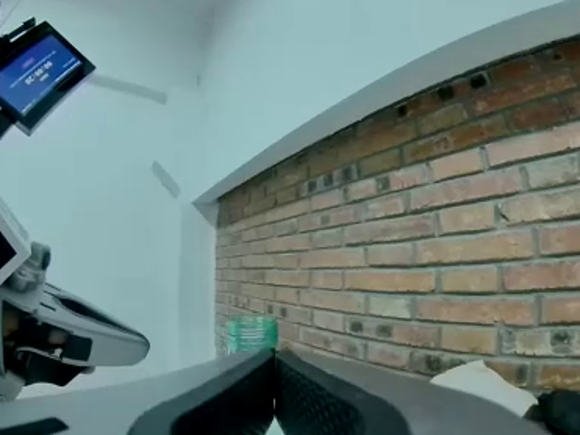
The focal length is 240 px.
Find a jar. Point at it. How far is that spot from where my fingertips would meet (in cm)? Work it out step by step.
Where the fingertips would meet: pixel (257, 343), depth ≈ 10.7 cm
Jar: pixel (252, 334), depth ≈ 25.6 cm
Forward = object depth - fingertip depth = 25.6 - 10.7 = 14.9 cm
Right of the fingertips ≈ -1.6 cm
Down from the fingertips ≈ 6.3 cm
Straight-line distance = sqrt(forward^2 + right^2 + down^2) = sqrt(14.9^2 + (-1.6)^2 + 6.3^2) = 16.3 cm
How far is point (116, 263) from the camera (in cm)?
108.1
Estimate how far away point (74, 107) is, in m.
0.998
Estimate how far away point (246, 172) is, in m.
0.890
